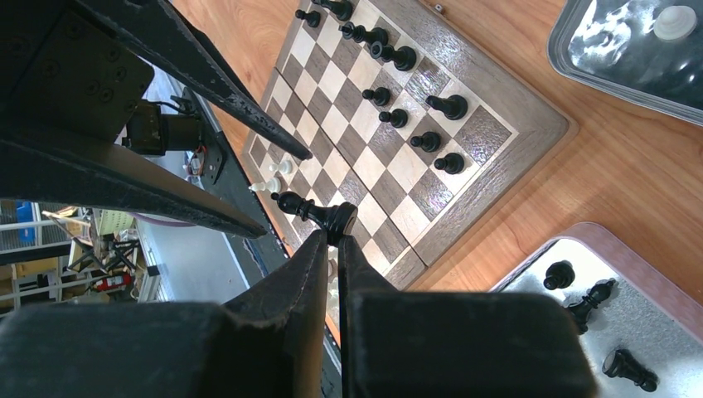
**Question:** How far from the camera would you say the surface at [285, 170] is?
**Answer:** I'd estimate 41 cm.

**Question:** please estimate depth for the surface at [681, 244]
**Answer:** It's about 19 cm away.

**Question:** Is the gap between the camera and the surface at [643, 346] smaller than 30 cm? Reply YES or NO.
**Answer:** YES

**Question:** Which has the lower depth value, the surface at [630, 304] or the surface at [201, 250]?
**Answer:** the surface at [630, 304]

